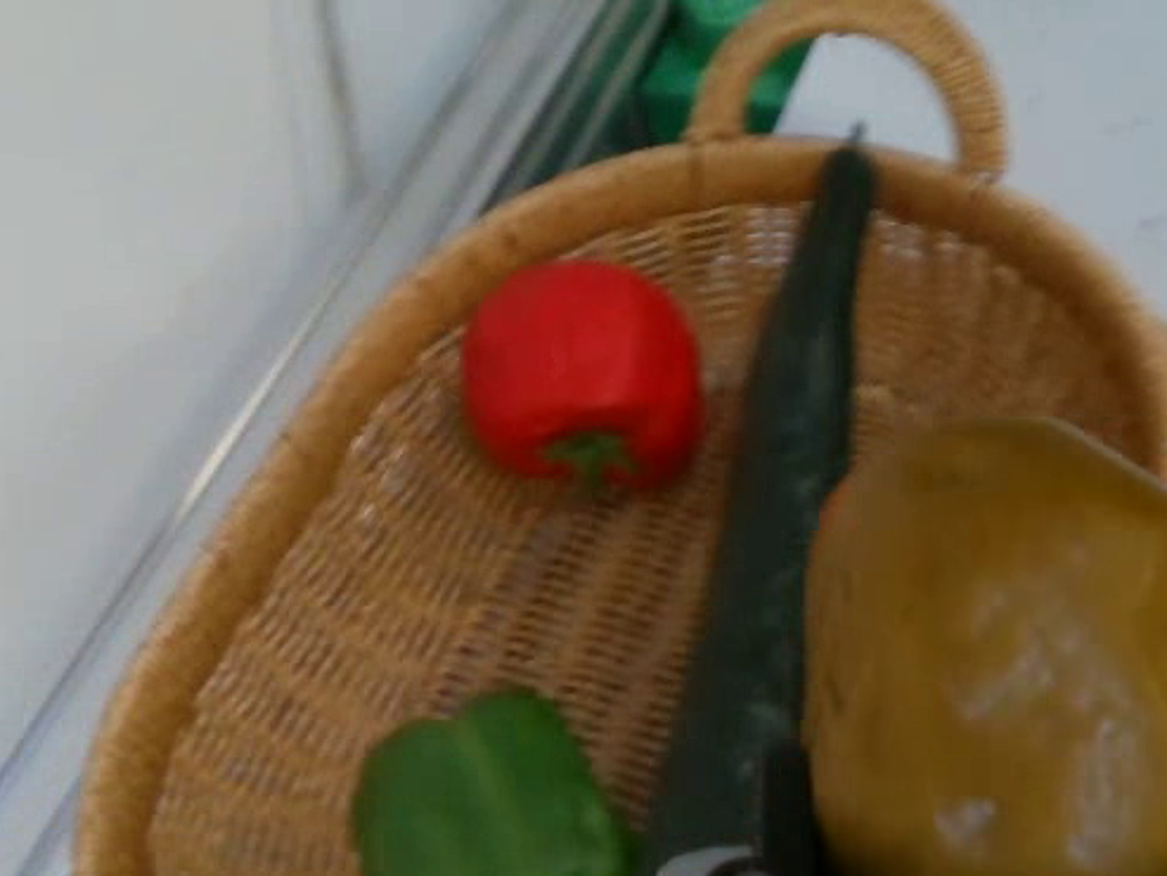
Q: closest to cam between the wicker basket and the green pepper at (481, 834)?
A: green pepper
Q: Nearer to camera: the brownish-yellow potato, or the red pepper at (585, 372)?
A: brownish-yellow potato
Q: Does the red pepper at (585, 372) measure less than 4 cm from side to side? Write 1 for yes and 0 for no.
A: 0
